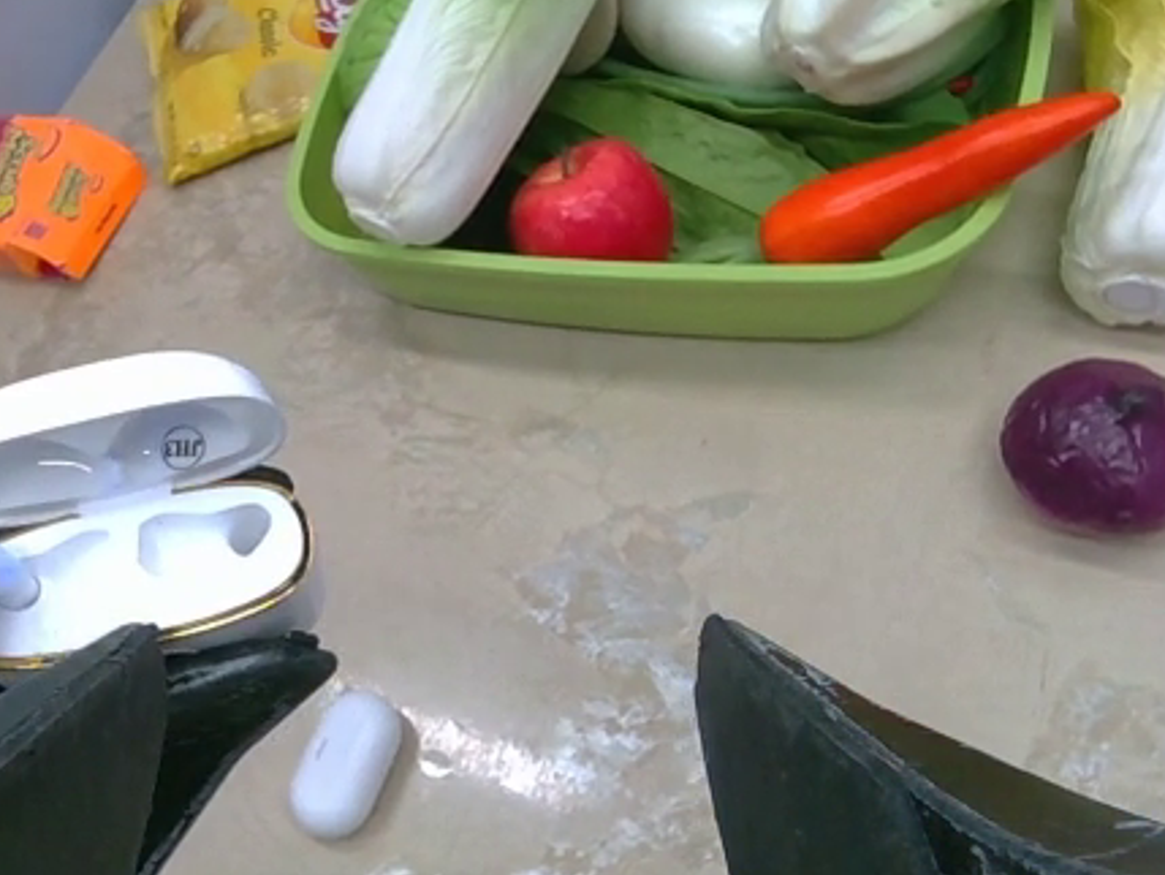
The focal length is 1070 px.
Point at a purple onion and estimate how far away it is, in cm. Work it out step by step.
Location: (1112, 444)
Edge pixels: (1112, 360), (1112, 533)
Size in pixels = 533 - 360 = 173 px
True size ~ 6.8 cm
Distance = focal length * true size / size in pixels = 1070 * 6.8 / 173 = 42.1 cm
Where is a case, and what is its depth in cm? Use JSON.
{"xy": [148, 561], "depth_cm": 15.7}
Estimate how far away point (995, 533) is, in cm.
45.3
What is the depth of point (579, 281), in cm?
49.2
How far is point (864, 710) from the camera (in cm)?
10.8
